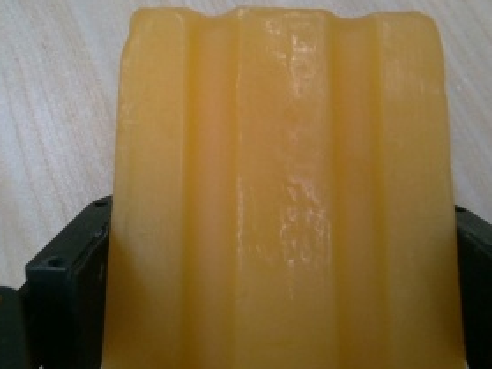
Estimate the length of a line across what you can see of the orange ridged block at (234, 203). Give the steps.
Real size: about 6.7 cm
Opposite edges: (115, 203), (452, 203)
Size in pixels = 452 - 115 = 337 px
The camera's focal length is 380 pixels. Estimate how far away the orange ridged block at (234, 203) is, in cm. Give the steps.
Depth = focal length * real size / size in pixels = 380 * 6.7 / 337 = 7.6 cm
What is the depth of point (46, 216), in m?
0.109
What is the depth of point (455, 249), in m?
0.075
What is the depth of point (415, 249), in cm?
7.4
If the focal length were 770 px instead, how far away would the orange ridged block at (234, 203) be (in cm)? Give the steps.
Depth = focal length * real size / size in pixels = 770 * 6.7 / 337 = 15.3 cm
